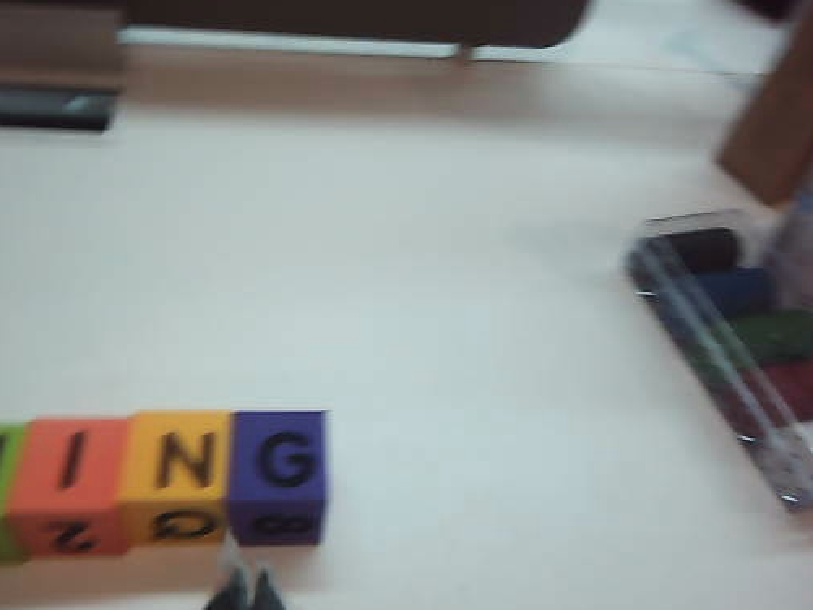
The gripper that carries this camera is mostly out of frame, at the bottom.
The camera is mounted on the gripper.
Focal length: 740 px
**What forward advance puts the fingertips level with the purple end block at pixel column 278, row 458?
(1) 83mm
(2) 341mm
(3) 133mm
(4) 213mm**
4

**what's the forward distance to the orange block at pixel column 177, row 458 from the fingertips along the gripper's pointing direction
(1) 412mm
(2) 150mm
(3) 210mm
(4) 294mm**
3

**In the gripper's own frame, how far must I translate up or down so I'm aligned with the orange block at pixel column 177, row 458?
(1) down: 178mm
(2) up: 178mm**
1

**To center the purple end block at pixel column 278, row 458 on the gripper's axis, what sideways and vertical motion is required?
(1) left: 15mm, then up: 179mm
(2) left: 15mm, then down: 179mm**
2

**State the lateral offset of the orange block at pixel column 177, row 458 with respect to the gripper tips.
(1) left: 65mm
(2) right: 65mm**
1

